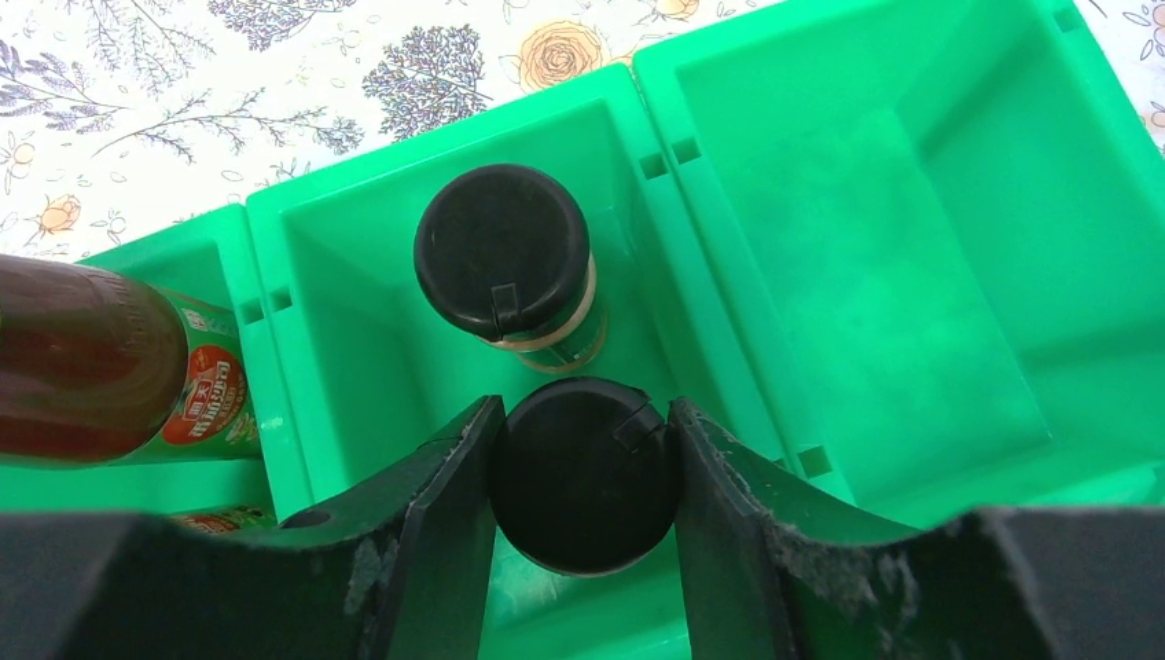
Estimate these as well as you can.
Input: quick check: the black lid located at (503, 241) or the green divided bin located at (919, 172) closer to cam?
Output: black lid
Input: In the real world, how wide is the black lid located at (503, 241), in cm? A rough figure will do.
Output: 4
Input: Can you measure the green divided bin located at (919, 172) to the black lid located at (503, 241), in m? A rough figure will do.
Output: 0.19
